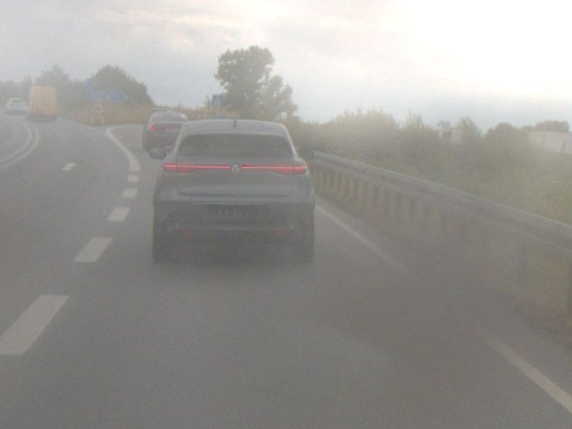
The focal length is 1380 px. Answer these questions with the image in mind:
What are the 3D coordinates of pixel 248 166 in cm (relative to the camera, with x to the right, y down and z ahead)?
(-37, -45, 1376)

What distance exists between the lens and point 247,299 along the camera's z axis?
12.0 meters

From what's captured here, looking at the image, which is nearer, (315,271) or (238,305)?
(238,305)

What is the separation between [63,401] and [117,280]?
5.92 m

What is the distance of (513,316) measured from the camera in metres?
11.5

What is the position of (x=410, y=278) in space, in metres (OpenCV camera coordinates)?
(1.23, 0.60, 13.76)

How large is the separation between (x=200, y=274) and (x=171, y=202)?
73cm

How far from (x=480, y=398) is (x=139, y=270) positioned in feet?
22.7

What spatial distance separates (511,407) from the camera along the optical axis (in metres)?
7.72

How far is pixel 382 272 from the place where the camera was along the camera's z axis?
14.2 meters

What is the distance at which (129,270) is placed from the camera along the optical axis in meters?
14.2

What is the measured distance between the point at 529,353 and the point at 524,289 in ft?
12.5

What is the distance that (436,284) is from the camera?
1341cm

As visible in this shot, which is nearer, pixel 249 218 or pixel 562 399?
pixel 562 399

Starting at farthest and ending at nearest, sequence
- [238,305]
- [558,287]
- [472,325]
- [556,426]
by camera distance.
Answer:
[558,287] → [238,305] → [472,325] → [556,426]

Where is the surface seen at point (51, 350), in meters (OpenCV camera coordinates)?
(-1.60, 0.88, 9.57)

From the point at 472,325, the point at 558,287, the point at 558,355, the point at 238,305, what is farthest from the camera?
the point at 558,287

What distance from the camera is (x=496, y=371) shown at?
883 centimetres

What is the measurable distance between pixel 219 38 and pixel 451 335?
4700mm

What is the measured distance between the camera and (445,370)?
349 inches

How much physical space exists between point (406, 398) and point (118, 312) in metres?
3.96

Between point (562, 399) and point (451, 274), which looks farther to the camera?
point (451, 274)

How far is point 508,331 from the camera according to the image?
34.0 feet
